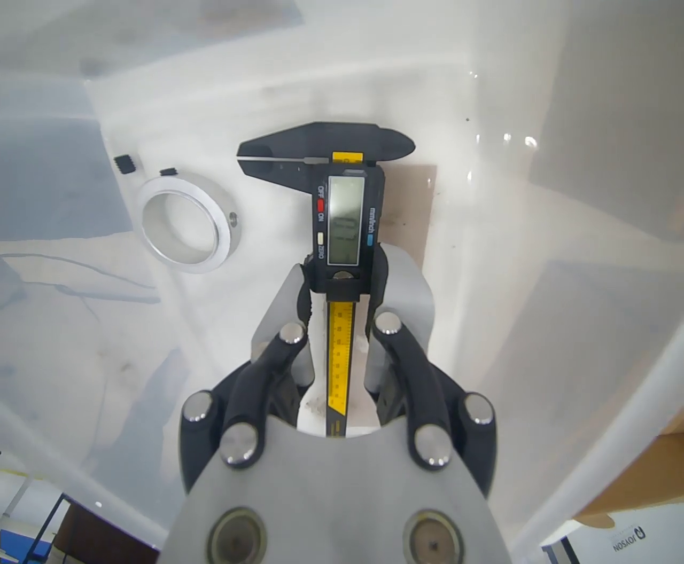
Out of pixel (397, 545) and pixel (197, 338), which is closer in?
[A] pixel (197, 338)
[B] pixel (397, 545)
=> [B]
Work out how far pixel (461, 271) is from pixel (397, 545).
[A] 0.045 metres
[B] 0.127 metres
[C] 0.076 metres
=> [B]
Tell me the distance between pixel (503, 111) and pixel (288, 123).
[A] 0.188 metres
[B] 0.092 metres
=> [B]
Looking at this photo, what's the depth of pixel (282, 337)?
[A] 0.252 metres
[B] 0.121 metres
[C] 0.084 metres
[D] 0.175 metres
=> [C]
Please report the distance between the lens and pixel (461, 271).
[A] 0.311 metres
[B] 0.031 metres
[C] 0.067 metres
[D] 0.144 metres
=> [D]
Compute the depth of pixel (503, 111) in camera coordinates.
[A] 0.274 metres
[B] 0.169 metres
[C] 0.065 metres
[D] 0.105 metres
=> [D]
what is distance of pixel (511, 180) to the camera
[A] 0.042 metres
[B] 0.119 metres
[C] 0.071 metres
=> [B]
